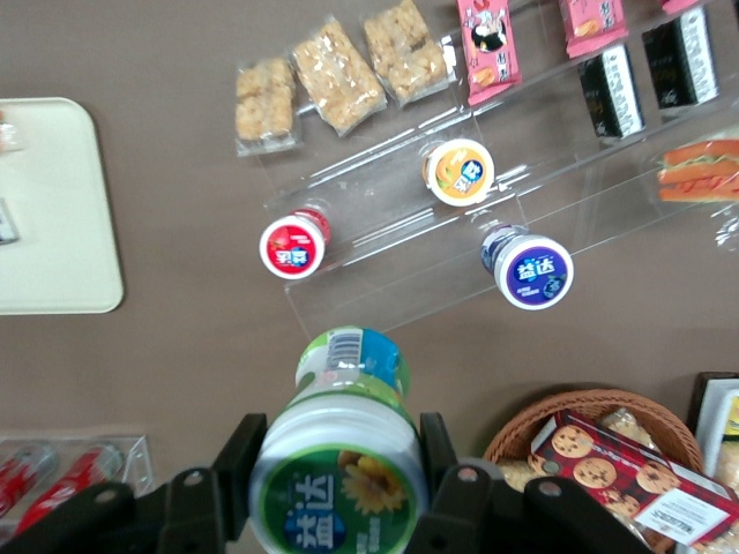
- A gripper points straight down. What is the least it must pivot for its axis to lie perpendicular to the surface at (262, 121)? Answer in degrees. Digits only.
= 23
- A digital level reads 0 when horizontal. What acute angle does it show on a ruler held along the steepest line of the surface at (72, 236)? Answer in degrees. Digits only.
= 1
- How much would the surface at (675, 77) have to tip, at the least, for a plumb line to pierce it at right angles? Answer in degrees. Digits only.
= 85
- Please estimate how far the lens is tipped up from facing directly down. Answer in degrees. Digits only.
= 15
